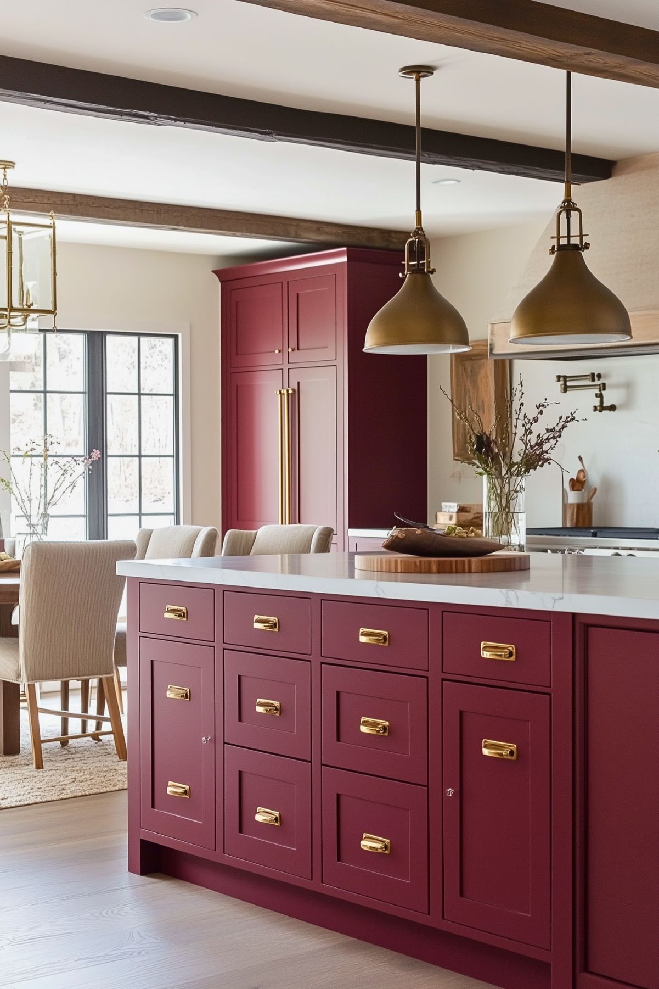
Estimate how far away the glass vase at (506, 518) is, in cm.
364.5
